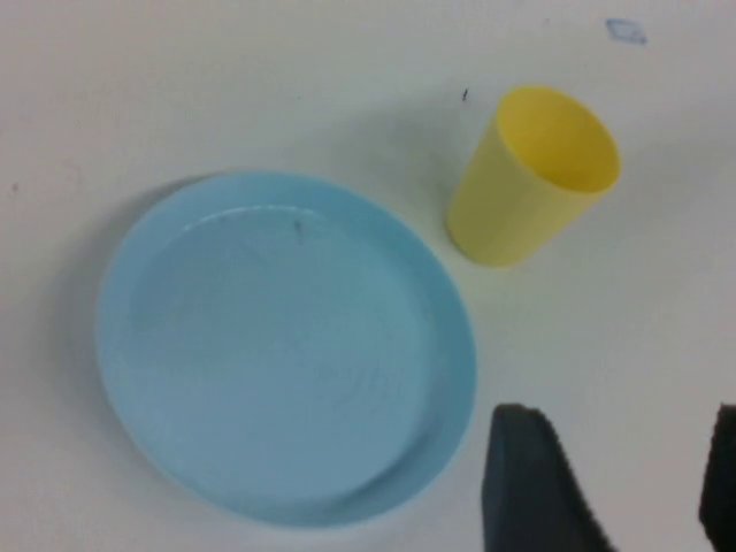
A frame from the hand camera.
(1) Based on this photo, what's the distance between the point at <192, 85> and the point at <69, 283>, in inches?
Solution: 6.9
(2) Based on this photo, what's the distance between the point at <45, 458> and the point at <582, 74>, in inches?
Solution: 20.4
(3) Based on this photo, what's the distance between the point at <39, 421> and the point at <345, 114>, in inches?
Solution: 11.1
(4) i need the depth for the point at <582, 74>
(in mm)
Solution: 611
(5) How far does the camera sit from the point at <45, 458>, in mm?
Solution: 289
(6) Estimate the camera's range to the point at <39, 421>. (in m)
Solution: 0.297
